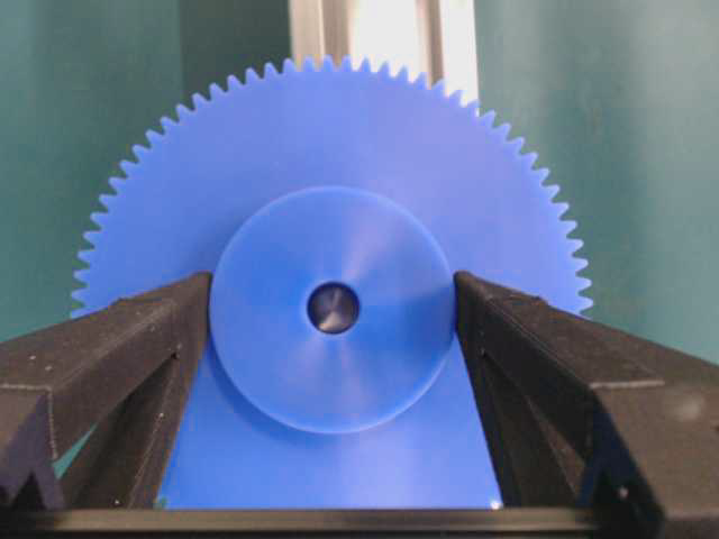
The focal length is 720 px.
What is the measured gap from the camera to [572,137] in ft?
0.80

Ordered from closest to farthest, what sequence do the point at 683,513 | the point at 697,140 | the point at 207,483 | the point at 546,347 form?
the point at 683,513 < the point at 546,347 < the point at 207,483 < the point at 697,140

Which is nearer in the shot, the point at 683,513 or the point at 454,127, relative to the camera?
the point at 683,513

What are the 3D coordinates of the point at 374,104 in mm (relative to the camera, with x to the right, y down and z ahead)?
(7, -39, 176)

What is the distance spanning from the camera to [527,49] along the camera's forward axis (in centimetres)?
24.8

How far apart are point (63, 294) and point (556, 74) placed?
19.2 centimetres

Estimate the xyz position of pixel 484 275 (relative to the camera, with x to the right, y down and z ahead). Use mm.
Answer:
(34, 3, 175)

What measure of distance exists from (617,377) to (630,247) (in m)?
0.15

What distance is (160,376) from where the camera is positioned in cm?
14.0

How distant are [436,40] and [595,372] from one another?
0.522ft

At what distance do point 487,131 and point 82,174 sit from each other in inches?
6.31

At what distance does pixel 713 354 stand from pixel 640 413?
16.2 cm

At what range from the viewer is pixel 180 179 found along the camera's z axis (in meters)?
0.17

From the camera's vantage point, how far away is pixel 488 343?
0.459ft

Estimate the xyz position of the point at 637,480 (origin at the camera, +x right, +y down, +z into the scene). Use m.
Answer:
(0.036, 0.027, 0.088)

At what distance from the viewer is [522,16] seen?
24.9 centimetres

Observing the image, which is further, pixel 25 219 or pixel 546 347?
pixel 25 219

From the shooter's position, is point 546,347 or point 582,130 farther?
point 582,130

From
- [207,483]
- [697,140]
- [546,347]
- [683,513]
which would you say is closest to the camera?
[683,513]

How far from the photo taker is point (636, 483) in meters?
0.09

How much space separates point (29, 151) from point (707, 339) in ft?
0.82

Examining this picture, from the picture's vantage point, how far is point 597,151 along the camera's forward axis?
0.24m

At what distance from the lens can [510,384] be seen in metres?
0.14
